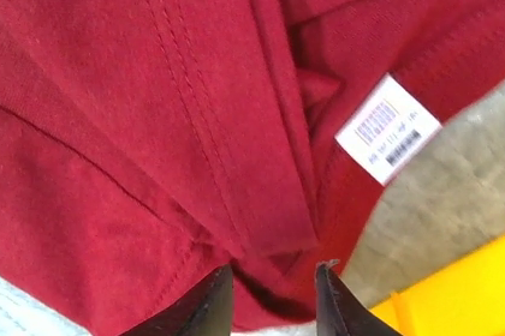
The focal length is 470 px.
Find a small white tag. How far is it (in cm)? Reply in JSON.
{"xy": [388, 130], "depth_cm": 14.4}
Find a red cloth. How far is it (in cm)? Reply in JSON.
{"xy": [124, 103], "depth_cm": 13.1}
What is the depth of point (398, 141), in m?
0.144
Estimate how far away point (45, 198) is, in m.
0.155
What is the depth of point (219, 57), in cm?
13.0
